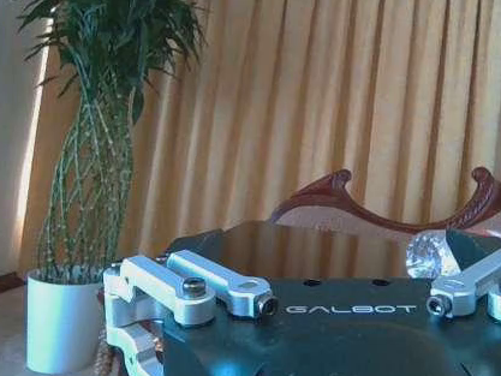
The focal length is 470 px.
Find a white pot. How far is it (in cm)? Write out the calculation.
Location: (65, 314)
Edges: (65, 285), (65, 371)
Size in pixels = 371 - 285 = 86 px
Real size ≈ 33.7 cm
Distance from the camera = focal length × real size / size in pixels = 470 × 33.7 / 86 = 184.2 cm
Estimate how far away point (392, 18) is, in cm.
250.0
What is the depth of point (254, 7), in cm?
258.7
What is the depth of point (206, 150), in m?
2.549
